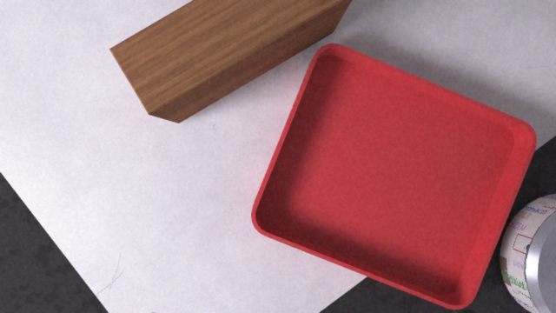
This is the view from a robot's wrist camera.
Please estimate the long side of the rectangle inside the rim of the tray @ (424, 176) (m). approximately 0.144 m
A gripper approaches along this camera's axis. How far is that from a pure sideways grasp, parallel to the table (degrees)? approximately 88°
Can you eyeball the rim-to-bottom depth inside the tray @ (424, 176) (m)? approximately 0.018 m
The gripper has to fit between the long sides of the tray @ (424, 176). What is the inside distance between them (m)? approximately 0.120 m
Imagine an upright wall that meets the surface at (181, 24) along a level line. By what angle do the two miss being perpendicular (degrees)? approximately 0°
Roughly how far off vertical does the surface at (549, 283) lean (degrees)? approximately 90°
